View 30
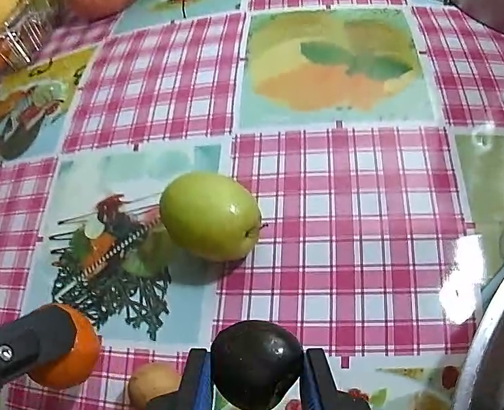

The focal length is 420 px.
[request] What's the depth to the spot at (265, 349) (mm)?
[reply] 104 millimetres
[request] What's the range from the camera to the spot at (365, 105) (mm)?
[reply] 229 millimetres
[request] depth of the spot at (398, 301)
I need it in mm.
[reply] 174 millimetres
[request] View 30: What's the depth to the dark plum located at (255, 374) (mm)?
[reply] 102 millimetres
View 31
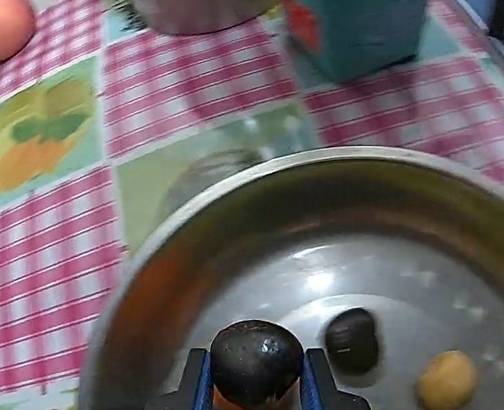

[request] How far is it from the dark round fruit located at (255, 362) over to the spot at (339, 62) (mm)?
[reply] 181 millimetres
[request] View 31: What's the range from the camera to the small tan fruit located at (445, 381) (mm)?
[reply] 139 millimetres
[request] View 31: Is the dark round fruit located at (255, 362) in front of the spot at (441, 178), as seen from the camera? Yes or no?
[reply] yes
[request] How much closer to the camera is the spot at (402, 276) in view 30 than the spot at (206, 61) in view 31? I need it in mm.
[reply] 90 millimetres
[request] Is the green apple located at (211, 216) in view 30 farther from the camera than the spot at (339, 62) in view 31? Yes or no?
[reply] no
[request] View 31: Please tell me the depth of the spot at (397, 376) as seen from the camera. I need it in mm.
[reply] 163 millimetres
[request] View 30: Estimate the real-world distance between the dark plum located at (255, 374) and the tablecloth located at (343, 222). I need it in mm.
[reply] 111 millimetres
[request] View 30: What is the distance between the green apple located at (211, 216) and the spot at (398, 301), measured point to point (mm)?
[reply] 90 millimetres
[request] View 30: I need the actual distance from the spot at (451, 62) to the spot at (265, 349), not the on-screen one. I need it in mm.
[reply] 221 millimetres
